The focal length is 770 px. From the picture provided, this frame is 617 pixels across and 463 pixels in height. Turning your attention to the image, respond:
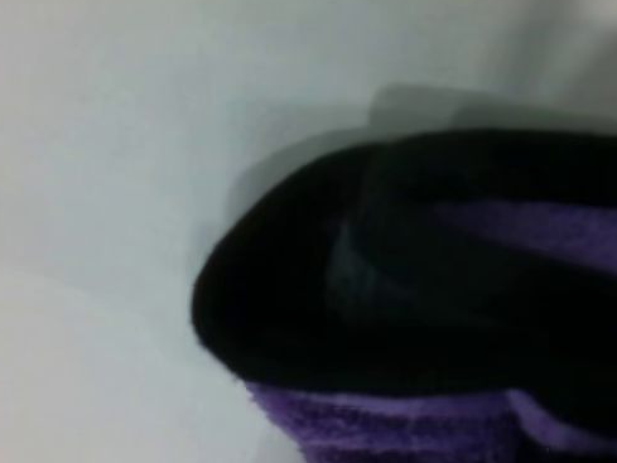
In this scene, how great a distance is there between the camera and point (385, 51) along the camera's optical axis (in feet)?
0.384

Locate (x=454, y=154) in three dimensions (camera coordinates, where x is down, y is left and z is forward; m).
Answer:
(-0.012, -0.023, 0.123)

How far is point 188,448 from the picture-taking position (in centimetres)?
15.7

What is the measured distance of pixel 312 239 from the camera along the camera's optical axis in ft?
0.424

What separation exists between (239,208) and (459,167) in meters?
0.037

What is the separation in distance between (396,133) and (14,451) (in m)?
0.105

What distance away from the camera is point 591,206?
0.401 feet

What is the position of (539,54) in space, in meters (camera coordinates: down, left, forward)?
(-0.026, -0.034, 0.115)

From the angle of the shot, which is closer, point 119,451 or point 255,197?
point 255,197

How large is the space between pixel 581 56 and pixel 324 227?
0.155 feet

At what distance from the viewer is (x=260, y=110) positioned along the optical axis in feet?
0.403

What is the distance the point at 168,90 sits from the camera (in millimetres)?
122

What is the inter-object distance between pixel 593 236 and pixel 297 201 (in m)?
0.047

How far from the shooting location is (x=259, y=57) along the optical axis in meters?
0.119

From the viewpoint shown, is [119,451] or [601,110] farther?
[119,451]

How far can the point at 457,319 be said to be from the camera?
115mm

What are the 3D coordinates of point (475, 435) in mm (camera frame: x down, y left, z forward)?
(28, -23, 105)

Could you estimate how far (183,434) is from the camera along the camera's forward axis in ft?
0.511

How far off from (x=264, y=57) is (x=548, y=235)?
0.172ft

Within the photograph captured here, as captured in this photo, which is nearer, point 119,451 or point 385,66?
point 385,66
